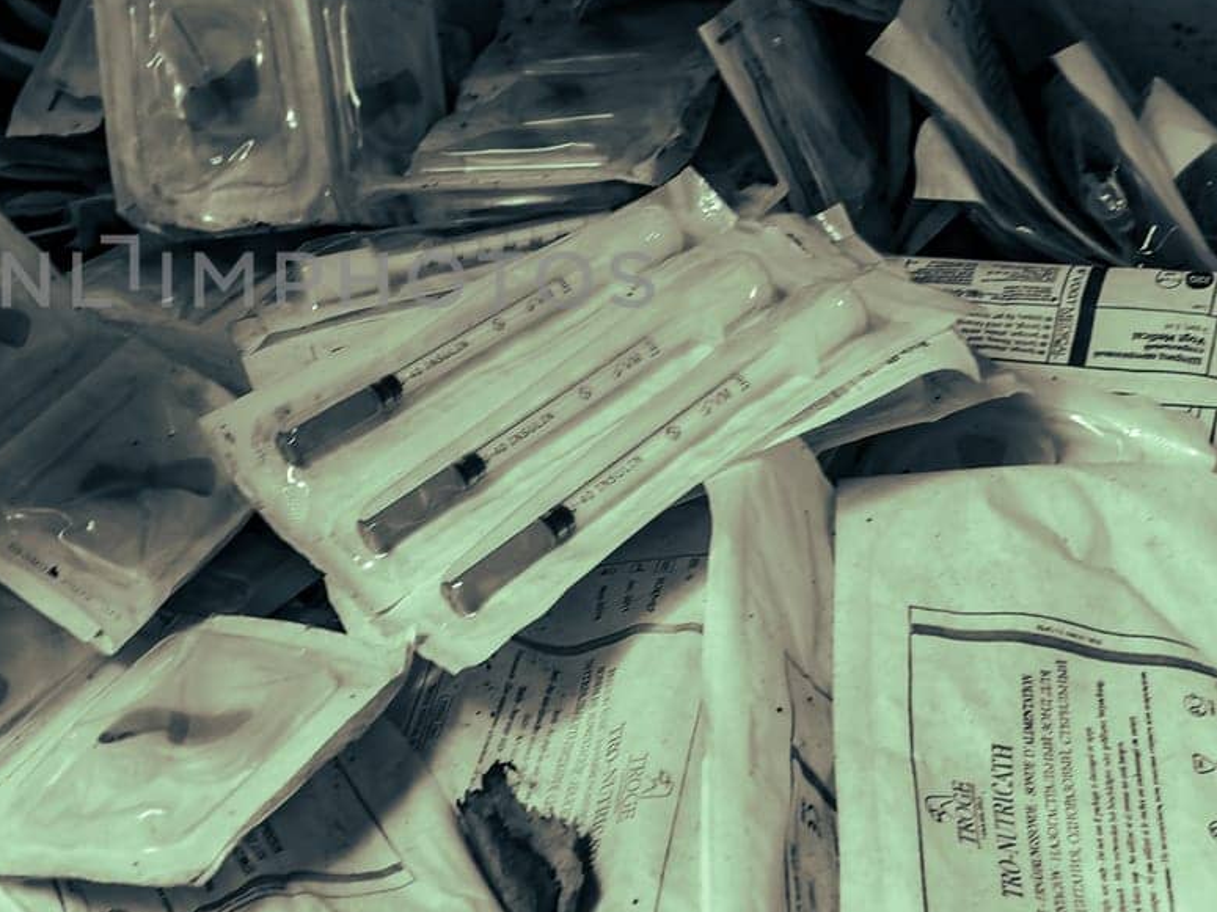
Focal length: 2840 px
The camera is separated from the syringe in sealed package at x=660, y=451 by 70.1 cm.
